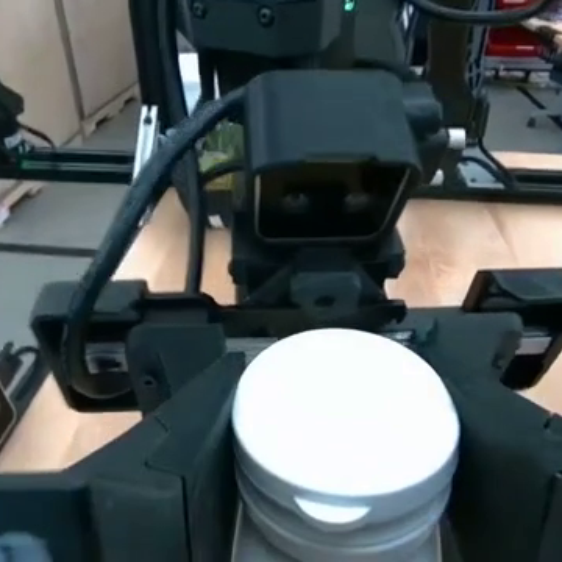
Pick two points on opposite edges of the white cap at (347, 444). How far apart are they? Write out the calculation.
Real size ≈ 3.4 cm
Edges: (234, 444), (458, 444)
Size in pixels = 458 - 234 = 224 px
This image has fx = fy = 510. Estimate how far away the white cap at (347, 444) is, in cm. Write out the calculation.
Depth = focal length · real size / size in pixels = 510 · 3.4 / 224 = 7.7 cm
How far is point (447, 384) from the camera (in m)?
0.087
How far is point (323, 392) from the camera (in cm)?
8.2
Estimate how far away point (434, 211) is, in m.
0.626
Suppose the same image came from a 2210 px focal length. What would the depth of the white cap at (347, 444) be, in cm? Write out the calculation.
Depth = focal length · real size / size in pixels = 2210 · 3.4 / 224 = 33.5 cm
